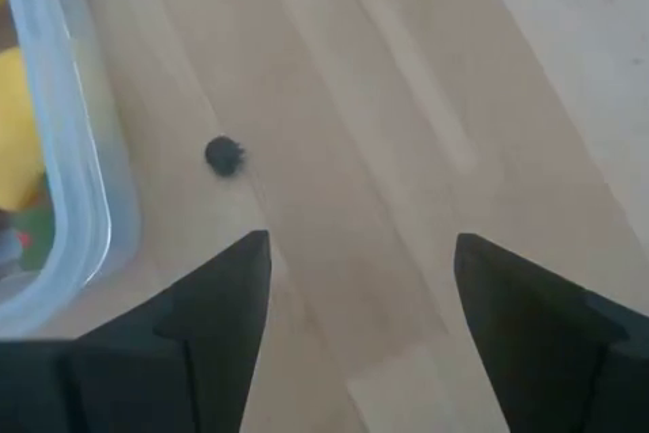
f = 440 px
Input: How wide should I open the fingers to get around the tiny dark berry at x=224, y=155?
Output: 0.6 in.
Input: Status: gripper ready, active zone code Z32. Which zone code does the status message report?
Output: The status message reports zone code Z32.
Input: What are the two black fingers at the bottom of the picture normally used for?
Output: They are used for grasping and holding objects.
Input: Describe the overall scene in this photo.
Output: A gripper's two black fingers reach in from the bottom over a light wooden surface. A small, dark, round object sits on the wood, and to the left is a clear bluish plastic tub holding colourful items, including something yellow.
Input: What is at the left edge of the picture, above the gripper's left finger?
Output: A translucent plastic container
